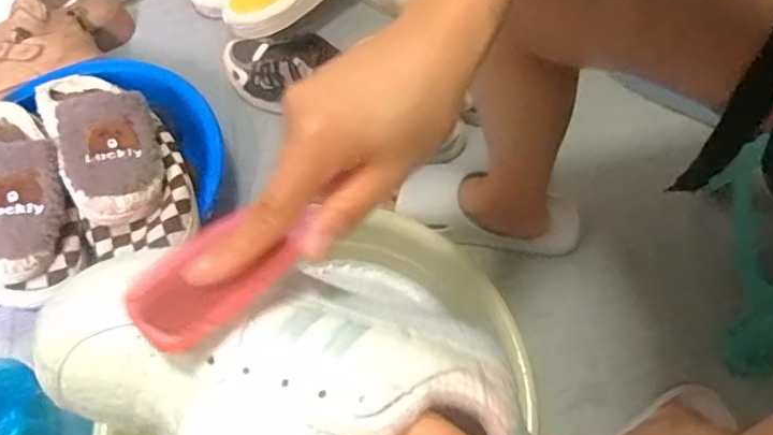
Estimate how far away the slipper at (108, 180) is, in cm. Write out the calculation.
Opposite edges: (91, 76), (152, 248)
True size across the line of sight ≈ 21.1 cm
Size in pixels = √((152 − 91)² + (248 − 76)²) = 182 px
Focal length ≈ 630 px
Depth = focal length × true size ÷ size in pixels = 630 × 21.1 ÷ 182 = 73.0 cm
